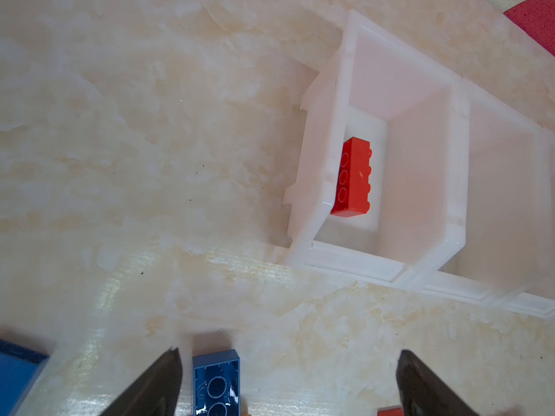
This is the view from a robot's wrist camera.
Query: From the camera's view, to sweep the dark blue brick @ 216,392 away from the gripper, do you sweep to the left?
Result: Yes.
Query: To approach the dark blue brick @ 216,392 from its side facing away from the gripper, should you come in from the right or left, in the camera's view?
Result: Left.
